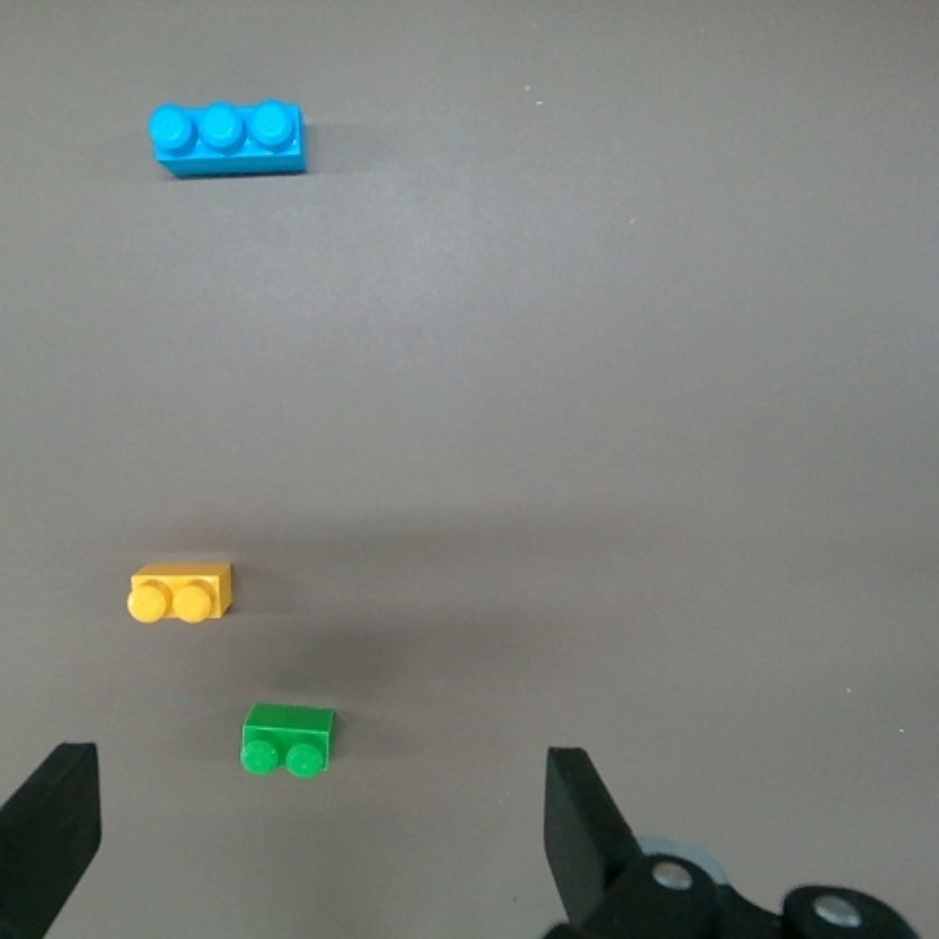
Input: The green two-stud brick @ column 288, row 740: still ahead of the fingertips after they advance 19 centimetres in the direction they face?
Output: Yes
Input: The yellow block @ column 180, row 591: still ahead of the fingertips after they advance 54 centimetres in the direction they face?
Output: No
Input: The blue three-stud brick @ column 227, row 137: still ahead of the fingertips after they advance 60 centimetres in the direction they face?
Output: No
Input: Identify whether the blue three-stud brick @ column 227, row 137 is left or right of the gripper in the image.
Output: Left
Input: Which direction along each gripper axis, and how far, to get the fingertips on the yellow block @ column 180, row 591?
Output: Left 0.122 metres, then down 0.046 metres, then forward 0.349 metres
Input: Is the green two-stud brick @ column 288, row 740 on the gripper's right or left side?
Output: Left
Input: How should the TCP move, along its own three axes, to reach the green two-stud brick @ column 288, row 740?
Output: Left 0.051 metres, then down 0.156 metres, then forward 0.360 metres
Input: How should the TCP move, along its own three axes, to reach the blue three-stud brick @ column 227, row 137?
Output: Left 0.082 metres, then up 0.247 metres, then forward 0.330 metres
